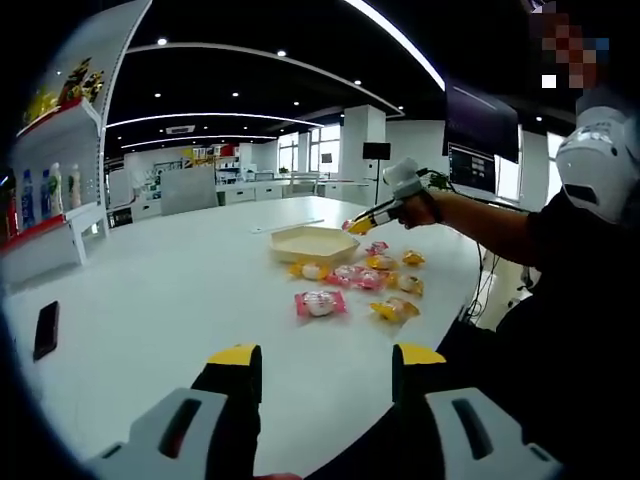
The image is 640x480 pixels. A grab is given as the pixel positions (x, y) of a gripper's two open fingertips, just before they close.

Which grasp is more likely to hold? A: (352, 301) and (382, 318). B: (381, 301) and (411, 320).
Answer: B

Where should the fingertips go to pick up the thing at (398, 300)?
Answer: [[372, 321], [412, 301]]

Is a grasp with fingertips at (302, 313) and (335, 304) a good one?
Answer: No

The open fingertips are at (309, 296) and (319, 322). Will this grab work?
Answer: Yes

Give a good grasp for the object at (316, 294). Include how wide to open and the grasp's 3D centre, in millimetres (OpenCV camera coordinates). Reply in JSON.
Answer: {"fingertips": [[289, 312], [346, 299]], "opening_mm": 88, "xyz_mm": [-10, 88, 291]}

